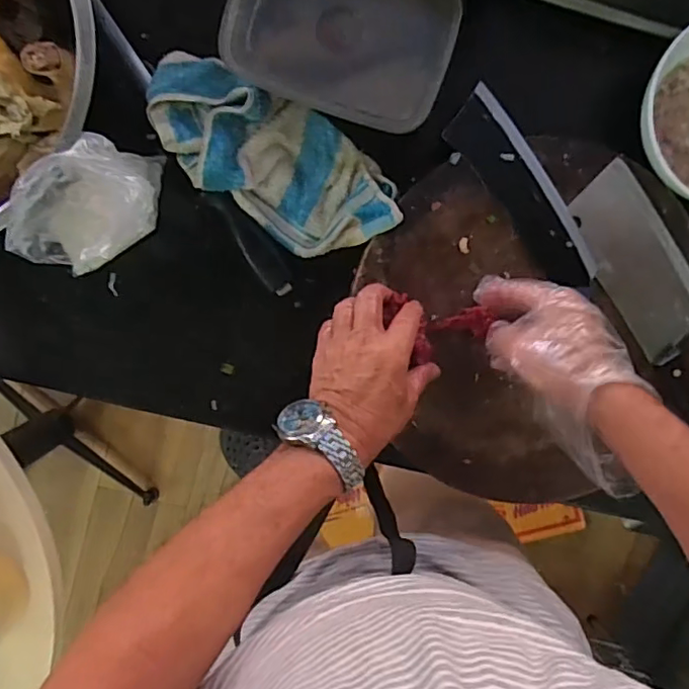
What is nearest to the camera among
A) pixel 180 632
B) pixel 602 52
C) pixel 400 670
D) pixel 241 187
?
pixel 400 670

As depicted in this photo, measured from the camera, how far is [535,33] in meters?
0.626

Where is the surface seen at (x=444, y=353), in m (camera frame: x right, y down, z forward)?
(0.093, 0.008, 0.543)

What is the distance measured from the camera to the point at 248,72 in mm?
486

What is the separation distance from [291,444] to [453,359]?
0.193 metres

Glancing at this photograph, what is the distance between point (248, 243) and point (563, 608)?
41.1cm

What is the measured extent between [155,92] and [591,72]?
0.445m

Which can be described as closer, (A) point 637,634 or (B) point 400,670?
(B) point 400,670

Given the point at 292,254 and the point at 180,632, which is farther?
the point at 292,254

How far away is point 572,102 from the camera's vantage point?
0.636 meters

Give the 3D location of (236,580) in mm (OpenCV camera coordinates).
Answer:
(-66, 144, 354)

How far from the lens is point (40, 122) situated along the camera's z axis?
481 mm

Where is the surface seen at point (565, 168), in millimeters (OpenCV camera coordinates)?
(196, -157, 518)

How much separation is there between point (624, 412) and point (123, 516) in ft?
3.598

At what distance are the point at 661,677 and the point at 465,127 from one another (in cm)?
126.0

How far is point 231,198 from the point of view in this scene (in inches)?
20.60

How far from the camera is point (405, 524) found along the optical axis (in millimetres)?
638

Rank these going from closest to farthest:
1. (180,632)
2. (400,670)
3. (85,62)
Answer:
(400,670), (180,632), (85,62)

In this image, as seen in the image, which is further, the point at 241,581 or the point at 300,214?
the point at 300,214

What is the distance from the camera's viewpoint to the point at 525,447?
547mm

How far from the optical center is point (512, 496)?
1.839ft

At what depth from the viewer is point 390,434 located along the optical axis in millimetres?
444

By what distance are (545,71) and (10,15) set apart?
52.4 cm
